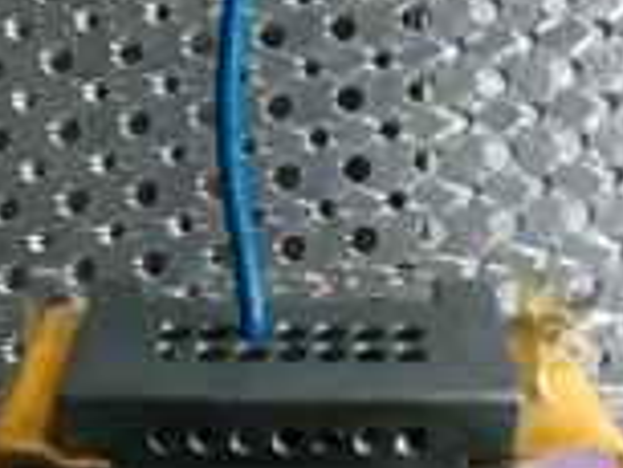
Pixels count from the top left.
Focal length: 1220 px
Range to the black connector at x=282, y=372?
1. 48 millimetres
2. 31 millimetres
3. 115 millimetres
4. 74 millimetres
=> 3
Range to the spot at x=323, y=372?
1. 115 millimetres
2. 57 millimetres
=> 1
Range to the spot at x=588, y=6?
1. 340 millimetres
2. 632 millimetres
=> 1
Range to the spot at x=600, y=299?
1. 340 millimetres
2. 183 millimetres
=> 1
